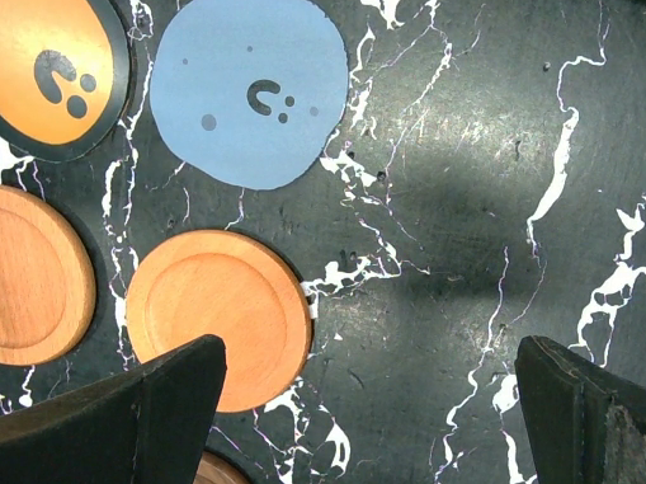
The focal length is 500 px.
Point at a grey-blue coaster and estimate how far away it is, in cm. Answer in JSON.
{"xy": [250, 76], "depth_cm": 21.3}
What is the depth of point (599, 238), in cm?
21.7
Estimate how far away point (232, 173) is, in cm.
22.4
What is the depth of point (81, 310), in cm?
23.9
